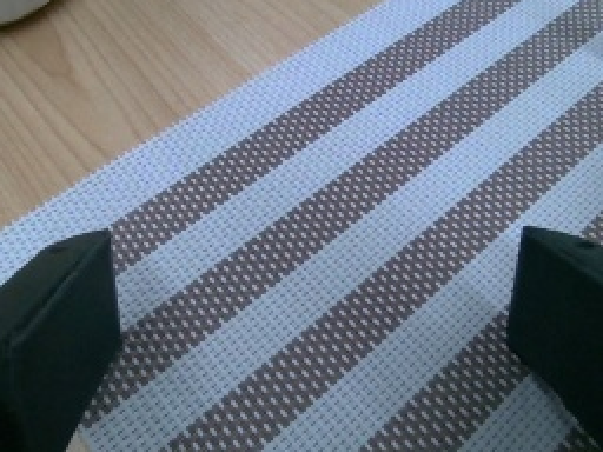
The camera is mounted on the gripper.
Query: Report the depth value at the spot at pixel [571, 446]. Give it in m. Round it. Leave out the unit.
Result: 0.10
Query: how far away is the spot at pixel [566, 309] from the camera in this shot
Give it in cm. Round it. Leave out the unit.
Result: 8
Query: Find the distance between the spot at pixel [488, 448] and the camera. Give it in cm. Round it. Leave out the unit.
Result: 10
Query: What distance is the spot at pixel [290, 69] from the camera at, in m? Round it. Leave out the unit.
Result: 0.14
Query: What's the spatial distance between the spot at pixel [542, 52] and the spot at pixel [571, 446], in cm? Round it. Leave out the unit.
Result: 10
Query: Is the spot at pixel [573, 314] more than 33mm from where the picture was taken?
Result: Yes.
